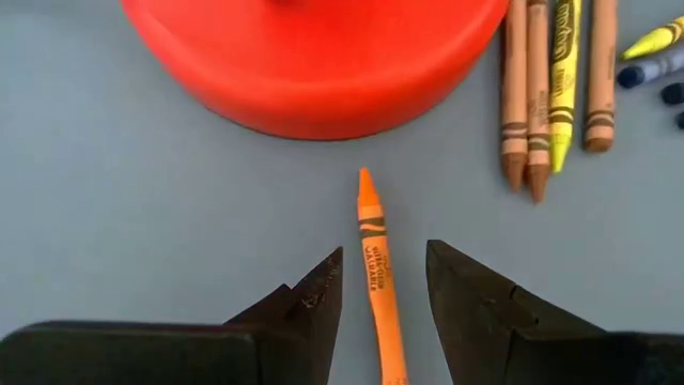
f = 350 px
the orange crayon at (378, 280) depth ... 11.3 cm.
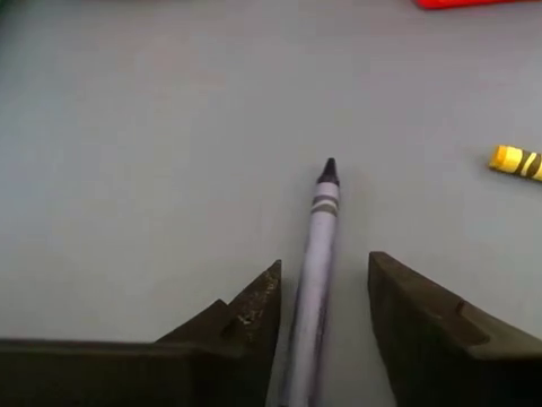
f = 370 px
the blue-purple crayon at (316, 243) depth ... 9.8 cm.
